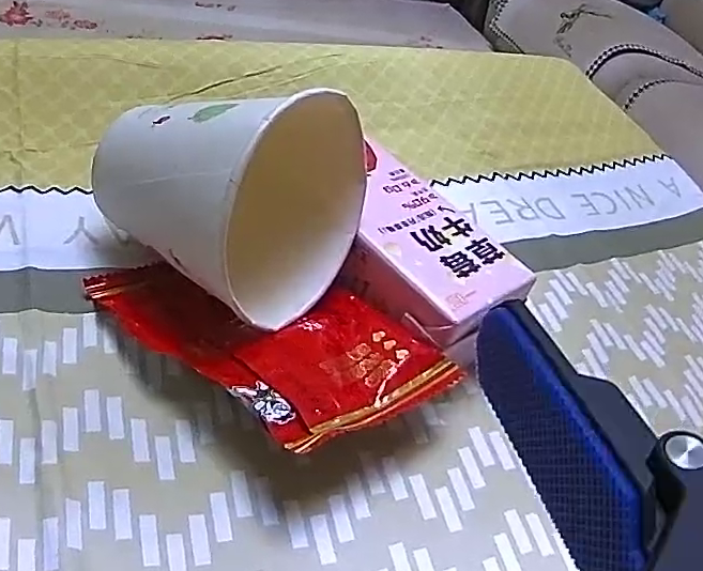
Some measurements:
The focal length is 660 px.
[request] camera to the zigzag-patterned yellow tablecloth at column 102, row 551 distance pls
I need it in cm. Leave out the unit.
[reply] 15.7
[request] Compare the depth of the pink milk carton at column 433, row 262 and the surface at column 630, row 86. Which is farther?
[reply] surface at column 630, row 86
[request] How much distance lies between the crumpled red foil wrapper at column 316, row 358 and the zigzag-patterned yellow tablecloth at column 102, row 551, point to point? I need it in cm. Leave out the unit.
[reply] 8.3
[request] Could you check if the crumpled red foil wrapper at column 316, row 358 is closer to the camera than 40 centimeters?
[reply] Yes.
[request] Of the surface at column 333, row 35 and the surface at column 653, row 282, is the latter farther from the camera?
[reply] No.
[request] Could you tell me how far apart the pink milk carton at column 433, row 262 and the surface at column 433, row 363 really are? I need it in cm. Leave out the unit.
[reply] 3.7
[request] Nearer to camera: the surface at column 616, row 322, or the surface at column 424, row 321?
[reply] surface at column 424, row 321
